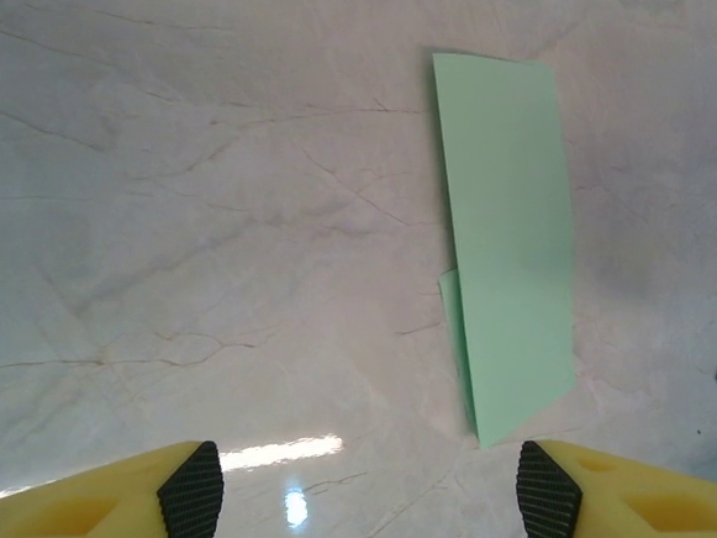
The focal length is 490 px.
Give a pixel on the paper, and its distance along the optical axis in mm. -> 507,231, 257 millimeters
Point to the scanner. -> Not in view.
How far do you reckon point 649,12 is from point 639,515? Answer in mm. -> 367
